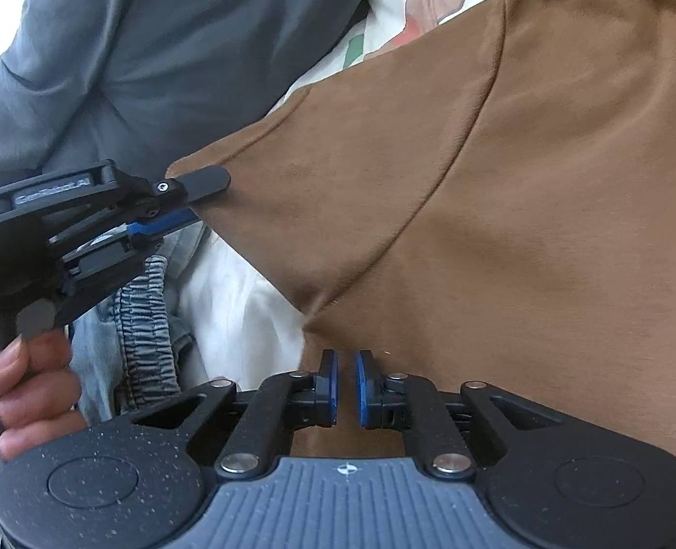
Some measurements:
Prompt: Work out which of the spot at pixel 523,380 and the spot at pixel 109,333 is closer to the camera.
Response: The spot at pixel 523,380.

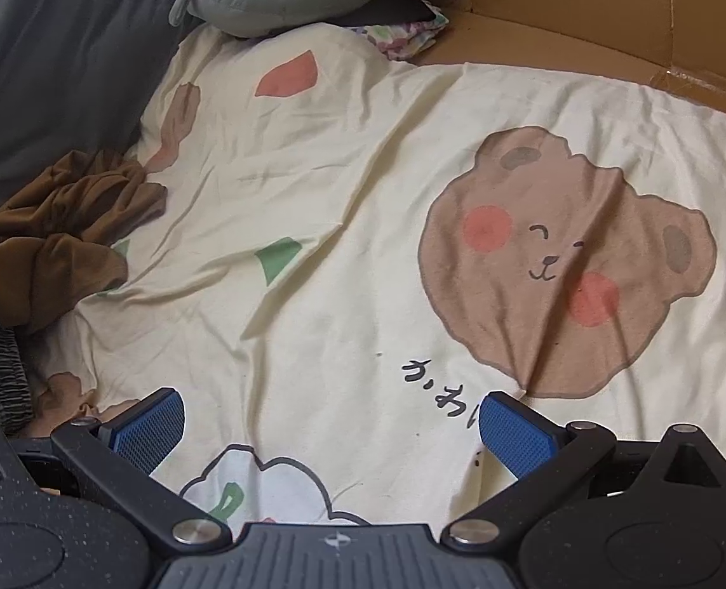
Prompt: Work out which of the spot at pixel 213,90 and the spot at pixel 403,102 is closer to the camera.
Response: The spot at pixel 403,102.

